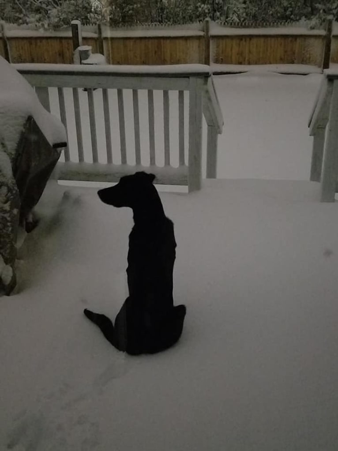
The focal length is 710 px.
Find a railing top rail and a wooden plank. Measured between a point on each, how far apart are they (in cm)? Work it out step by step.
Railing top rail: pixel (115, 70), depth: about 460.4 cm
Wooden plank: pixel (107, 81), depth: about 477.8 cm
Gap across the image: about 8.3 cm
Depth gap = 477.8 - 460.4 = 17.4 cm
Total distance = sqrt(gap across the image^2 + depth gap^2) = sqrt(8.3^2 + 17.4^2) = 19.3 cm
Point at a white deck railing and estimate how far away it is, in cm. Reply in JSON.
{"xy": [105, 112], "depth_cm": 470.2}
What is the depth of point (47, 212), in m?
4.755
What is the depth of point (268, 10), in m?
3.954
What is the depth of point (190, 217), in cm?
442.1
